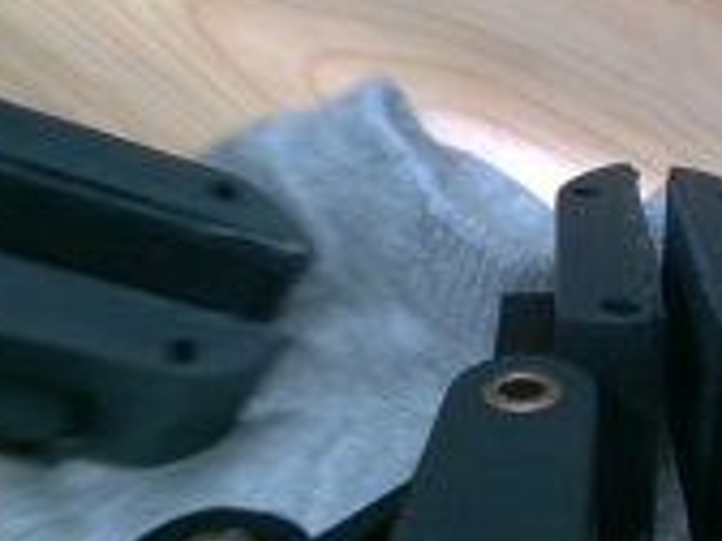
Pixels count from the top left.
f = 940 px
[request] Estimate the camera's range to the surface at (461,264). Give it in millimetres. No need to be exact.
[reply] 104
[request] Say the depth of the sock at (371,225). Give it in millimetres. No need to be exact.
[reply] 109
[request] Estimate the camera's range to the surface at (638,281). Give it in millimetres. No need to be exact.
[reply] 79
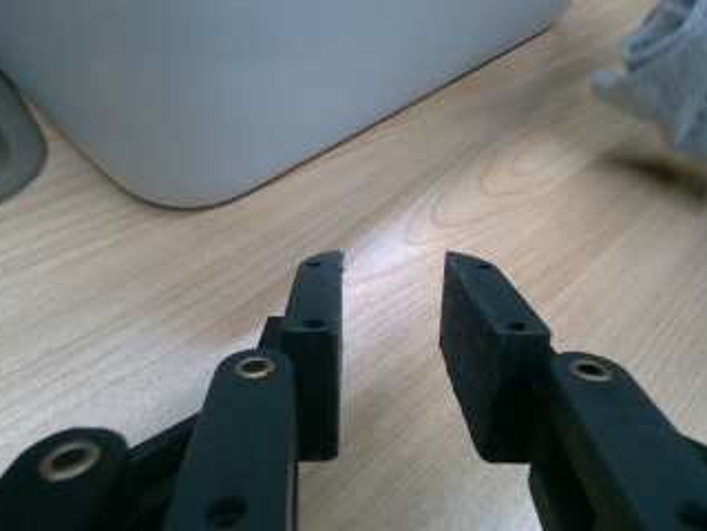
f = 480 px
[request] Estimate the camera's range to the sock at (703,82). Give it in millimetres. No need to be exact.
[reply] 180
[request] Say the depth of the white plastic compartment box at (244,91). Give it in millimetres. No need to be exact.
[reply] 128
[request] Estimate the camera's range to the surface at (599,352). Give it in millimetres. No need to be exact.
[reply] 150
